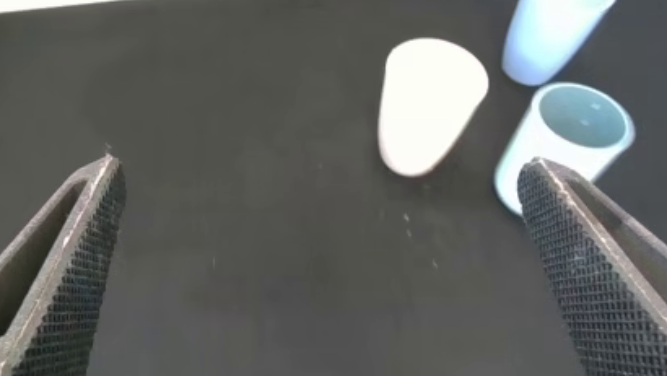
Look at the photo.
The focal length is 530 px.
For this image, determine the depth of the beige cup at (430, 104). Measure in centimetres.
41.9 cm.
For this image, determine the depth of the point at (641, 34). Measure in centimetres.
64.3 cm.
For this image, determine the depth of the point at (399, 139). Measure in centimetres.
45.4 cm.
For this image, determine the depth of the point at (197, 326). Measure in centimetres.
37.5 cm.
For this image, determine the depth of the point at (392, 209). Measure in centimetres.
46.1 cm.
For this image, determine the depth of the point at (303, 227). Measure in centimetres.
43.9 cm.
